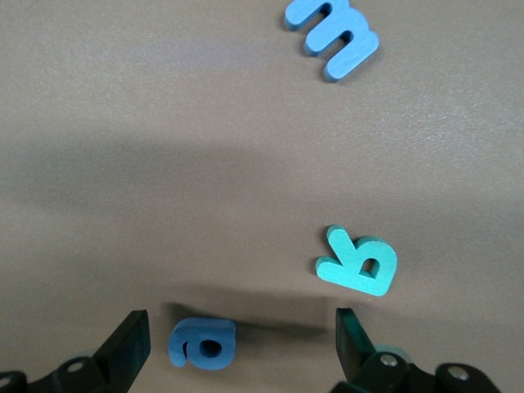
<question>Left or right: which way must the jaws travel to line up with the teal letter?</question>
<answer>right</answer>
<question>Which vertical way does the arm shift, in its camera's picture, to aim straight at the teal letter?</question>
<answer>up</answer>
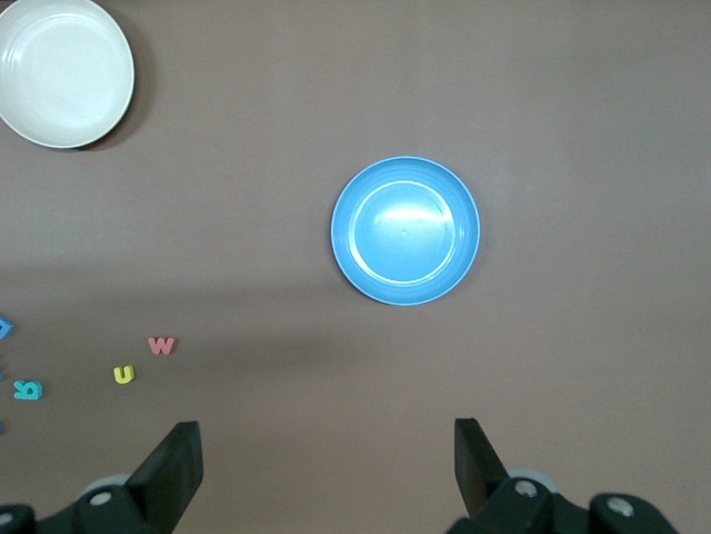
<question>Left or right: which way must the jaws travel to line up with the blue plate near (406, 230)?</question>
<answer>right</answer>
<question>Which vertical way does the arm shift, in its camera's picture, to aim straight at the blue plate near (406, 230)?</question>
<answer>up</answer>
